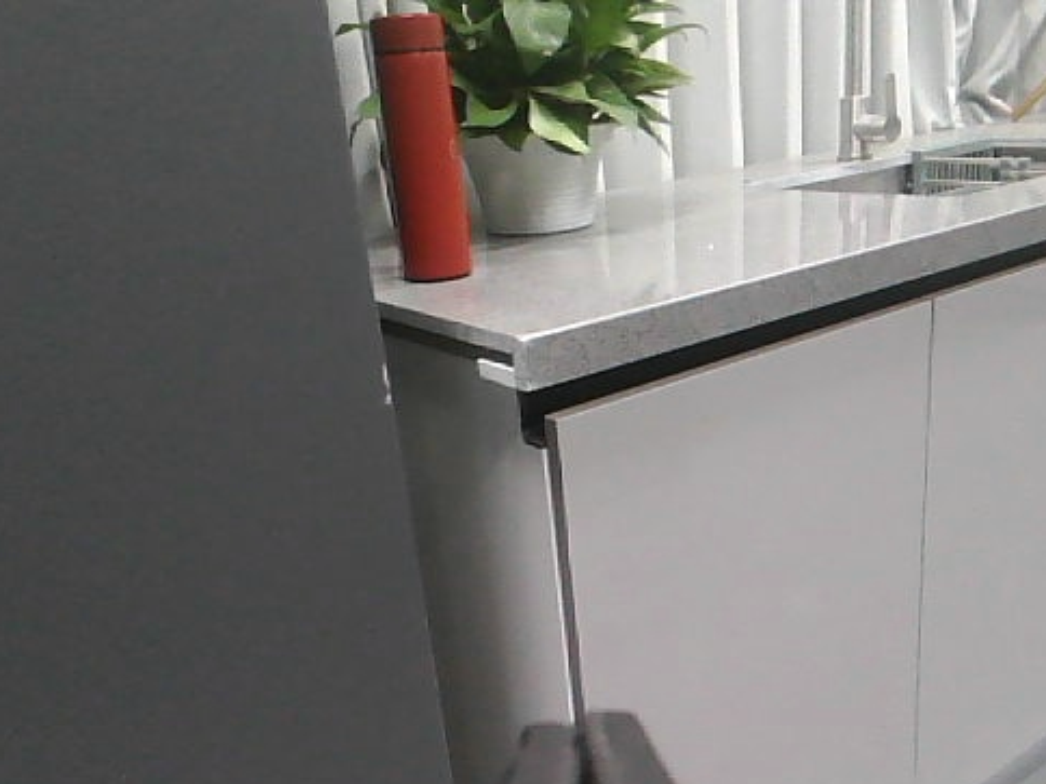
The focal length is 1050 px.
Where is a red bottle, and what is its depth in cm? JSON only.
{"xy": [420, 147], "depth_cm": 92.6}
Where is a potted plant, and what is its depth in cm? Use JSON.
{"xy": [530, 98], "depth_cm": 104.0}
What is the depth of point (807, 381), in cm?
95.8
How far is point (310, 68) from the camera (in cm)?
59.1
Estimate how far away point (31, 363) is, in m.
0.544
